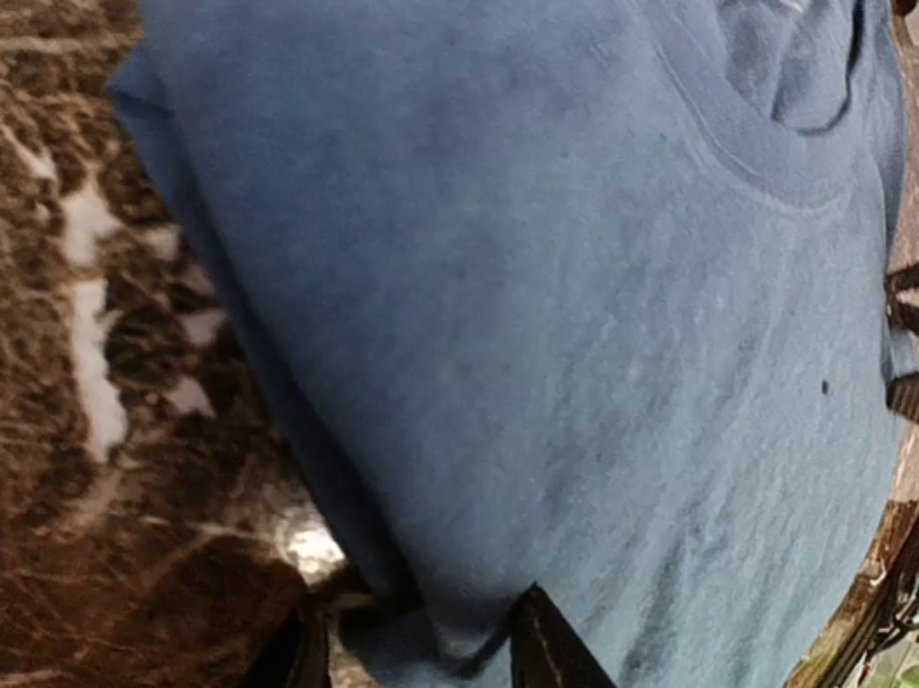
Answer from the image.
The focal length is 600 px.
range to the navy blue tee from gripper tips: 7.6 centimeters.
